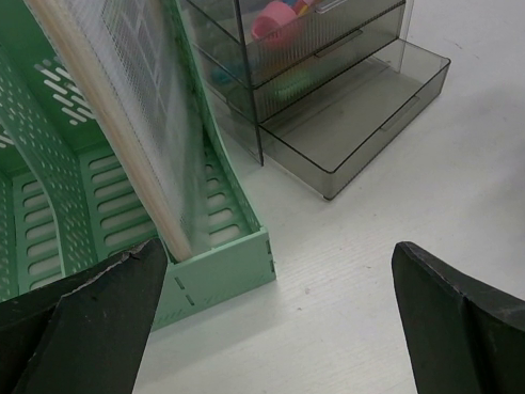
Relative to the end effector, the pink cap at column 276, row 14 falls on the left.
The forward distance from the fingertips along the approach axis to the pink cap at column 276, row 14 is 0.328 metres.
